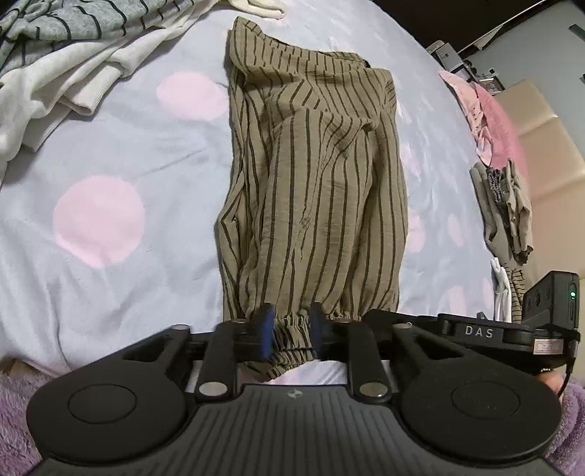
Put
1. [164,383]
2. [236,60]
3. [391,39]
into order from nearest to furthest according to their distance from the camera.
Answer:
[164,383]
[236,60]
[391,39]

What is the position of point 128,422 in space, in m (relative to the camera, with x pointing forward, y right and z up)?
(0.043, -0.037, -0.039)

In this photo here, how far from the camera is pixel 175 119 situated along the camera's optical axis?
0.198m

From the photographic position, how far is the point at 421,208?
0.392 meters

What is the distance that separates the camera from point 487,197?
1.959 ft

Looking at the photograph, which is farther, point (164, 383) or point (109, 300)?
point (109, 300)

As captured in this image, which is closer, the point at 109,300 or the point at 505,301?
the point at 109,300

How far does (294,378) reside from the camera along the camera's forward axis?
0.193 meters

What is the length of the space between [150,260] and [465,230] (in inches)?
21.83

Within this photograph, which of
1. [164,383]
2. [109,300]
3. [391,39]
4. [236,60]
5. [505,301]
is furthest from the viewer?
[391,39]

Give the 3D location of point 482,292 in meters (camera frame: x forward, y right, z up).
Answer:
(0.467, 0.385, -0.092)

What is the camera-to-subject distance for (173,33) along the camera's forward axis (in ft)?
0.622

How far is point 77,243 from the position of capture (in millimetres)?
136

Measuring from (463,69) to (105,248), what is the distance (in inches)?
77.10

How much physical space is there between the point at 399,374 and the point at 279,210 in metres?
0.125

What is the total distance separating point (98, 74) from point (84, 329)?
195mm

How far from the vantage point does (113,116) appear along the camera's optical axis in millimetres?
166

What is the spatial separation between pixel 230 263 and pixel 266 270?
0.039 m

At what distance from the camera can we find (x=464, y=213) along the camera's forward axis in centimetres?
51.7

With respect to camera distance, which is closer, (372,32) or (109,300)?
(109,300)

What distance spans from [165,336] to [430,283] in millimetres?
349

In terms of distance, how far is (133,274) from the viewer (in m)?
0.154

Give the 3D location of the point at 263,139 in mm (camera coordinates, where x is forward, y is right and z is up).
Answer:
(224, -29, 94)
